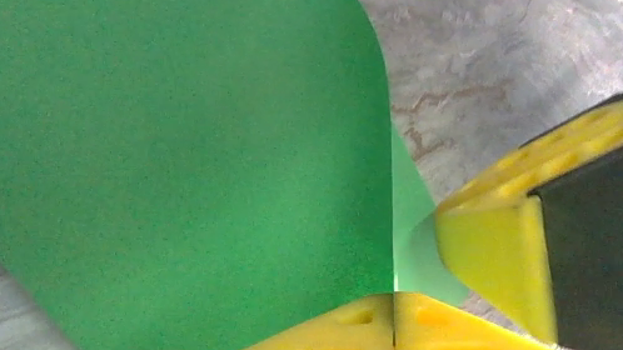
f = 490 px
Query: Report the distance the green sheet at (184, 143) lies ahead of the fingertips along the gripper's heading. I need it in mm. Roughly is fine. Reply in plain English.
Result: It's 30 millimetres.
Query: Gripper vs the green sheet at (184, 143) in the camera picture: move up or move down to point straight at it? Reply in plain English.
Result: Up, in the image.
Query: Is the green sheet at (184, 143) leftward or rightward of the gripper? Reply in plain English.
Result: Easy: left.
